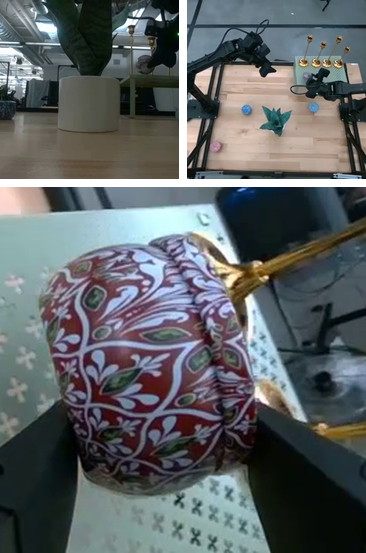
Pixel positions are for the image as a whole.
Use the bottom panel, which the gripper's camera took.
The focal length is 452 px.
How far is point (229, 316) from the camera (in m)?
0.088
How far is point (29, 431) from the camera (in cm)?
8.6
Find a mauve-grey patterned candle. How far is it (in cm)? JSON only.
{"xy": [147, 362], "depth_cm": 8.5}
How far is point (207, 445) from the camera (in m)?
0.089
